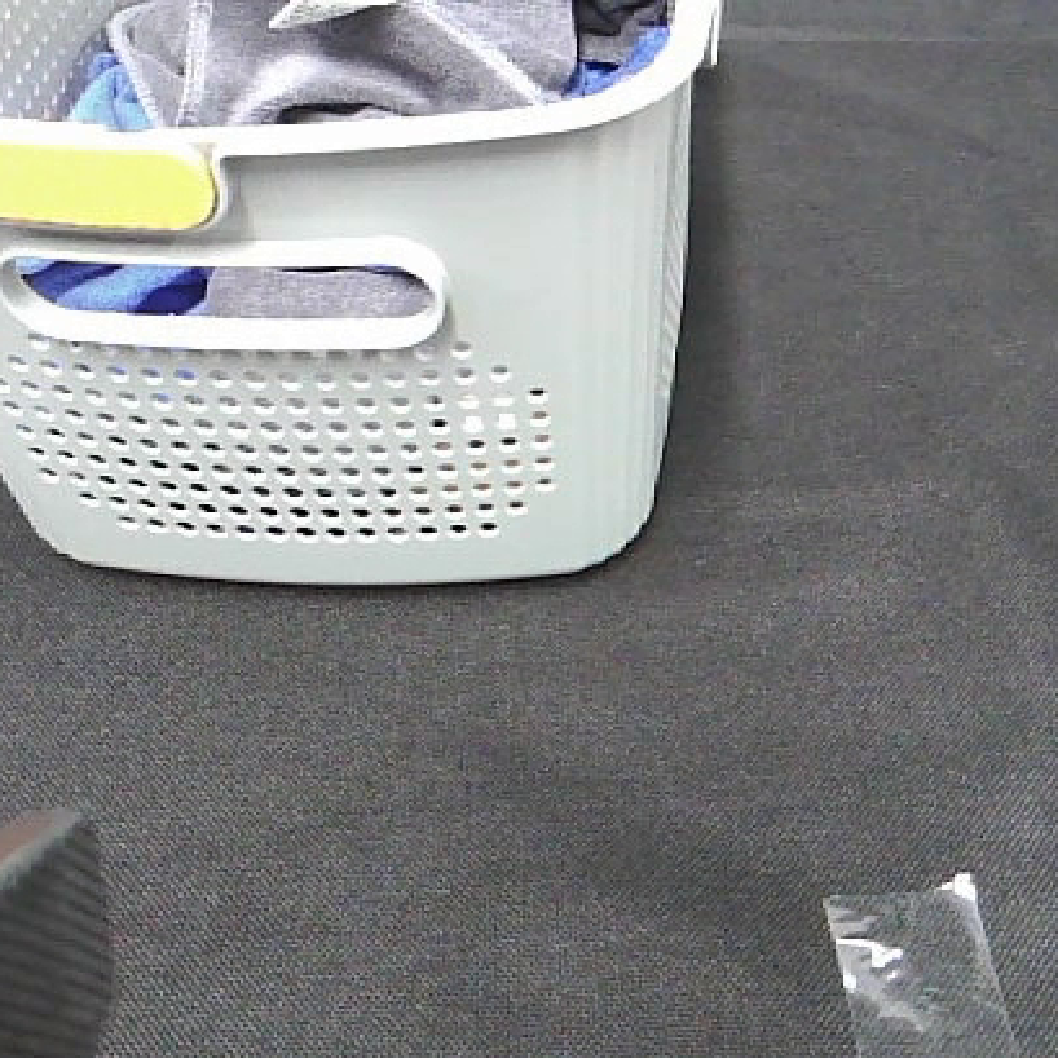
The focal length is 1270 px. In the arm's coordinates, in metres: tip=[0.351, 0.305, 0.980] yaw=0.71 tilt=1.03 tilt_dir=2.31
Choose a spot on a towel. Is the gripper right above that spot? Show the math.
Towel: at (342, 53)
Where the gripper would land: below the picture
Error right in the picture ≈ -0.096 m
Error up in the picture ≈ 0.373 m
Picture right, in the arm's axes = (cos(yaw), sin(yaw)) = (cos(0.71), sin(0.71)) = (0.758, 0.652)
Picture up, in the arm's axes = (-sin(yaw), cos(yaw)) = (-0.652, 0.758)
Move = error right × picture right + error up × picture up = -0.096 × (0.758, 0.652) + 0.373 × (-0.652, 0.758) = (-0.316, 0.220) m
Target = tip + move = (0.351, 0.305) + (-0.316, 0.220) = (0.035, 0.525) m
Length of the move = √((-0.316)² + 0.220²) = 0.385 m
Lined up (within 0.02 m)? 0.385 ≥ 0.02, so no
